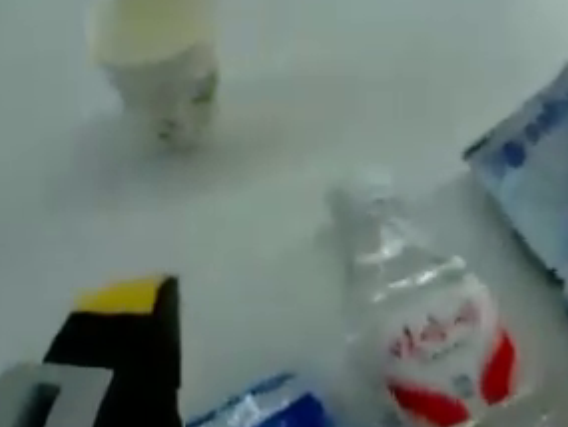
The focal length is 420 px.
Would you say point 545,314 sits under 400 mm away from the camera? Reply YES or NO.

YES

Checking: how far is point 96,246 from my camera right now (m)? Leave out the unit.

0.213

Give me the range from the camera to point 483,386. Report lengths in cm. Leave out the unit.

12.4

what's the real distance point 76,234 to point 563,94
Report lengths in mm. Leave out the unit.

283

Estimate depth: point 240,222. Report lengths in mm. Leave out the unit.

215

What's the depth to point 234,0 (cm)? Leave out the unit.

29.5

